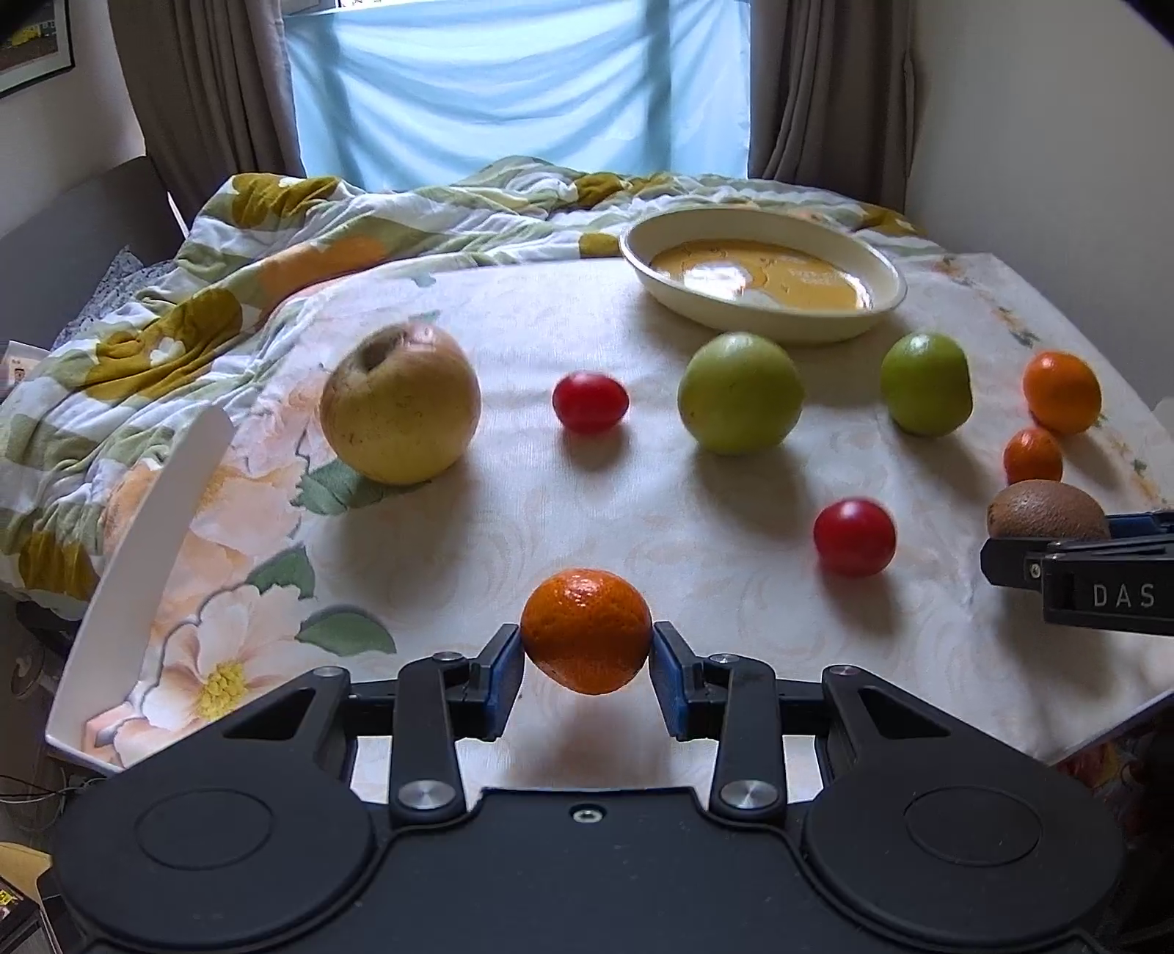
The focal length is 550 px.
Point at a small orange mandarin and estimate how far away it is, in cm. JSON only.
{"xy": [585, 621], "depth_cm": 12.8}
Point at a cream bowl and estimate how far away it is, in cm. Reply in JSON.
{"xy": [658, 233], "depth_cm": 37.2}
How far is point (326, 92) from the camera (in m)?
1.075
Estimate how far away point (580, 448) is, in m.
0.246
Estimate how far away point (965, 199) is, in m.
0.883
